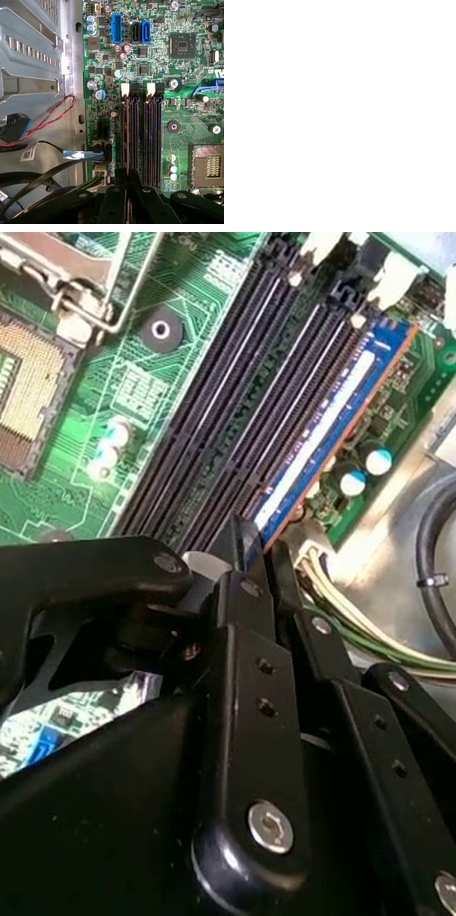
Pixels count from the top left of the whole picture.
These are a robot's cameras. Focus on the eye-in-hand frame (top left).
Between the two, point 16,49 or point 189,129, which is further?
point 189,129

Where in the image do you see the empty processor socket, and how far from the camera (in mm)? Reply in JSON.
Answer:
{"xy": [213, 164], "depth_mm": 191}

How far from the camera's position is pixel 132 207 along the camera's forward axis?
0.421 feet

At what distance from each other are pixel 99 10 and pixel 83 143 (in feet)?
0.393

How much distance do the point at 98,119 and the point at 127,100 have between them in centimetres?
3.2

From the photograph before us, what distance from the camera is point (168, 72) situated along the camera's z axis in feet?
0.592

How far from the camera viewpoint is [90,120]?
7.30 inches

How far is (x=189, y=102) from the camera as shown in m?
0.183

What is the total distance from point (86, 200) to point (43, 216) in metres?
0.022

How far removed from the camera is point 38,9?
122 millimetres

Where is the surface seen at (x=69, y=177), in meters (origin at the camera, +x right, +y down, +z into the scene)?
(-0.042, 0.064, 0.199)

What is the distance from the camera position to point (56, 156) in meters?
0.199

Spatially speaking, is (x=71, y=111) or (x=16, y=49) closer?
(x=16, y=49)

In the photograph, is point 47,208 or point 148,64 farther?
point 148,64

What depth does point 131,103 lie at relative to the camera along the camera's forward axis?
175 mm

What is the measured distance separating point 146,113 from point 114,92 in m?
0.033

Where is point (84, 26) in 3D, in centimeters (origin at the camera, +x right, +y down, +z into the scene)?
(-2.3, -7.3, 17.6)

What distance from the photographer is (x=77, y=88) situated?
0.629 ft
